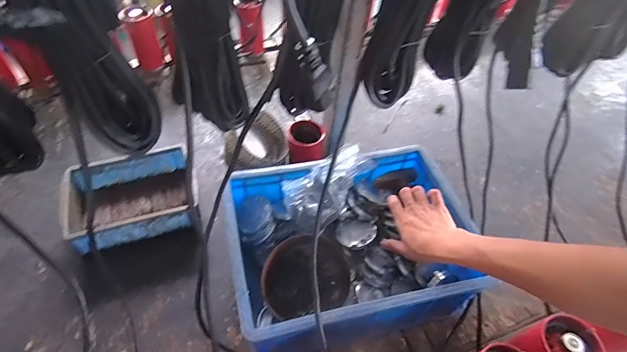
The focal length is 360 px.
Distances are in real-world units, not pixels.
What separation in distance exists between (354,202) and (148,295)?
42.0cm

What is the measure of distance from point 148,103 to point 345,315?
37.1cm

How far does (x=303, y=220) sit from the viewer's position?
2.084 feet

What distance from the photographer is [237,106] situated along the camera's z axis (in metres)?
0.442

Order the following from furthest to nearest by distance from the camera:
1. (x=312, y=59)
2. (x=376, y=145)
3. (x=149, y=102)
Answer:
(x=376, y=145)
(x=149, y=102)
(x=312, y=59)

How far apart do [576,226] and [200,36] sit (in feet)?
2.930

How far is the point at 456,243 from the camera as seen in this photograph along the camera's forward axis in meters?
0.515

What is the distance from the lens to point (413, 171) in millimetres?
756

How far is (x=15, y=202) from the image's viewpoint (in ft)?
2.410

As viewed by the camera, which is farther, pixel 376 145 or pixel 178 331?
pixel 376 145

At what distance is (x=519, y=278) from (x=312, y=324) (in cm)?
26.4

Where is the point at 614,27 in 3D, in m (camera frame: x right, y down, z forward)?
(0.492, -0.244, 0.614)

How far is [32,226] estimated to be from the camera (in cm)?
73.2

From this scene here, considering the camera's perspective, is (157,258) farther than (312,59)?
Yes

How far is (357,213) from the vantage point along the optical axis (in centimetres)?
69.1

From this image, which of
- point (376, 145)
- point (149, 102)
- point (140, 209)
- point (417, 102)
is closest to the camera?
point (149, 102)

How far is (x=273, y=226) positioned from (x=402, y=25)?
1.357 feet

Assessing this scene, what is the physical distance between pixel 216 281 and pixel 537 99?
1018 millimetres

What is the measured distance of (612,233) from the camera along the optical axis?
81.9cm

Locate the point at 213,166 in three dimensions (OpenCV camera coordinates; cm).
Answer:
(-24.1, -2.2, 86.5)

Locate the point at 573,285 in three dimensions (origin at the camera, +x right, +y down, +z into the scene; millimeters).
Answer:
(268, 114, 384)

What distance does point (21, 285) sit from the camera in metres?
0.646

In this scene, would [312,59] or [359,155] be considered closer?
[312,59]
